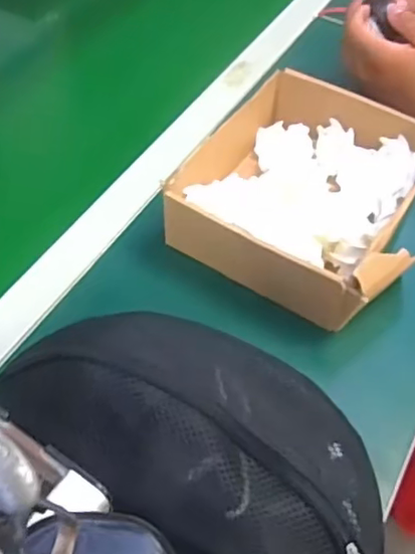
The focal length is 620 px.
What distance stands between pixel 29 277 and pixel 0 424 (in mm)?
246

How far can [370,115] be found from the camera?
60.2 centimetres

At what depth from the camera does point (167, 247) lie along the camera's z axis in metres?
0.561

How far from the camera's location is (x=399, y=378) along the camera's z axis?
494 millimetres

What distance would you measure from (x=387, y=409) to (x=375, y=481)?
60 mm

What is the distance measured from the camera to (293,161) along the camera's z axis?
0.617 m

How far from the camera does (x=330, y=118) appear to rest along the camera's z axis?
62.0 centimetres

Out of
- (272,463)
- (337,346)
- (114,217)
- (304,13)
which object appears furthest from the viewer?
(304,13)

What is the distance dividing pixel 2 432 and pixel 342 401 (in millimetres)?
267

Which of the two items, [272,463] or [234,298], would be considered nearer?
[272,463]

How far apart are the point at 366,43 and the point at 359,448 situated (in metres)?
0.403

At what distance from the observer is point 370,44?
624mm

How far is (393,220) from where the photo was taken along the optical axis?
51.6cm

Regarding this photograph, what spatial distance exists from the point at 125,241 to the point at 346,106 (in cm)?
25.5

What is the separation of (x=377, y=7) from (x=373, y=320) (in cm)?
35.1

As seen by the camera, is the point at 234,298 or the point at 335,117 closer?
the point at 234,298

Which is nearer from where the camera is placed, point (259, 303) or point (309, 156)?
point (259, 303)

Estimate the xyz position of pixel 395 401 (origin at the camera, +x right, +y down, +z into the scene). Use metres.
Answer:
(0.144, 0.095, 0.480)

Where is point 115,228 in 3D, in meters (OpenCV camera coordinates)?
(-0.085, -0.044, 0.571)

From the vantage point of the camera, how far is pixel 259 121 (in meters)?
0.638

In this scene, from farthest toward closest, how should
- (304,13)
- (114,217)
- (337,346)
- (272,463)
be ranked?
(304,13)
(114,217)
(337,346)
(272,463)

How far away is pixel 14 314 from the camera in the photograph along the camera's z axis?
0.510m

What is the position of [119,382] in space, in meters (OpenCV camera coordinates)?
(-0.058, 0.069, 0.409)
